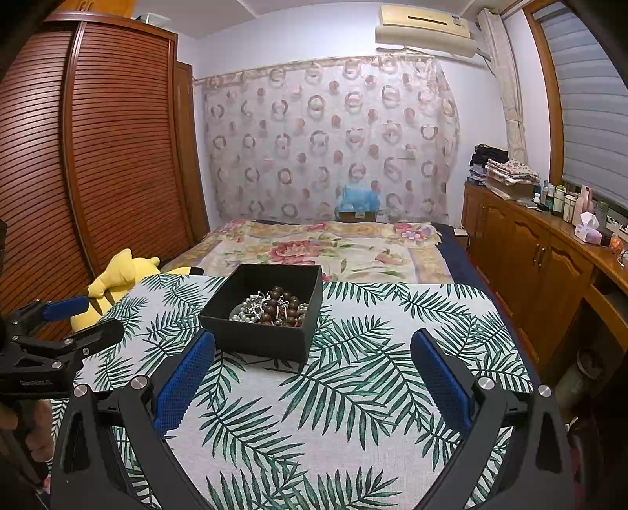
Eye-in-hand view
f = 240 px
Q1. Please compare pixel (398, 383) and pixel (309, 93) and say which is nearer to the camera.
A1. pixel (398, 383)

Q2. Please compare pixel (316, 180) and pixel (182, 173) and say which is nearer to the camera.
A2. pixel (182, 173)

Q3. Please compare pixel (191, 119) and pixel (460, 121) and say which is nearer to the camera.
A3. pixel (460, 121)

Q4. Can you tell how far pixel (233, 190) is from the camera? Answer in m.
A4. 2.20

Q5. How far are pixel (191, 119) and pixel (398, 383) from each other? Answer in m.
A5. 2.54

